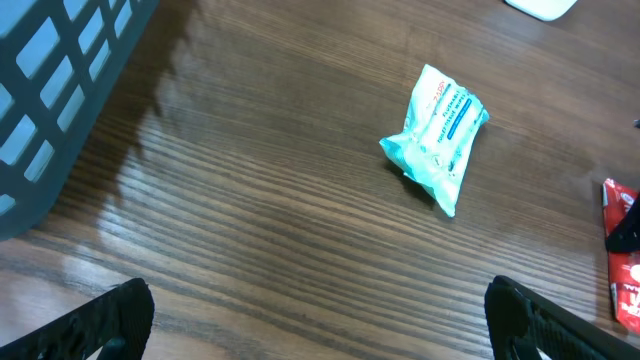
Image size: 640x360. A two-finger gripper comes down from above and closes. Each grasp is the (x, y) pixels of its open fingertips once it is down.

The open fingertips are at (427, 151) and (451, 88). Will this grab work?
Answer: No

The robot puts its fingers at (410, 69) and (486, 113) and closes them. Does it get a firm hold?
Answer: No

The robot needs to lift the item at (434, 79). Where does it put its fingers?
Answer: [[387, 126], [473, 149]]

